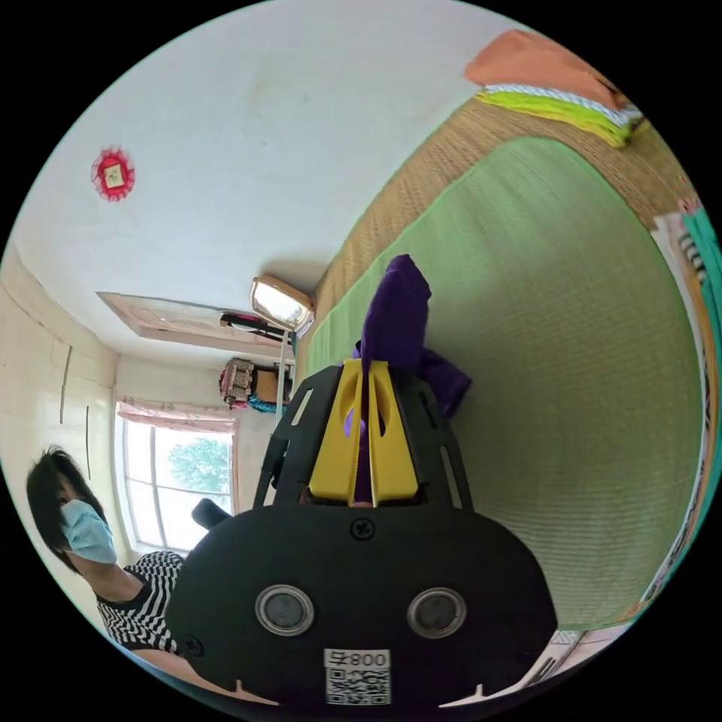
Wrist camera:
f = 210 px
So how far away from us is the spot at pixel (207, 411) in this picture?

244.7 cm

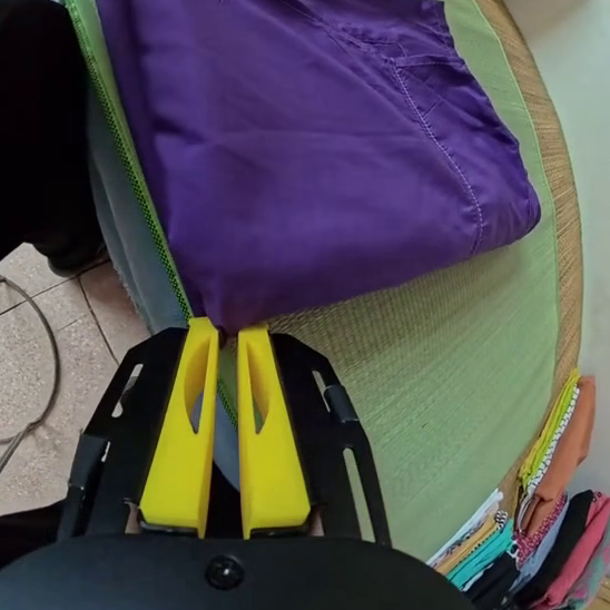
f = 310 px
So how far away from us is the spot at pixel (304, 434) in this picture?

7.7 cm

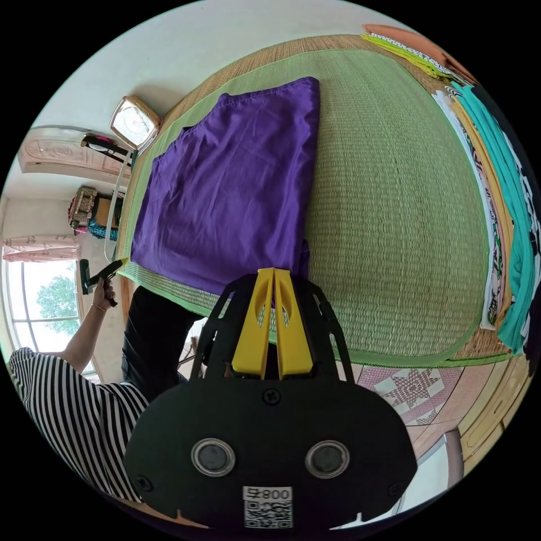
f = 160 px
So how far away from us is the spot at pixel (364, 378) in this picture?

57.2 cm

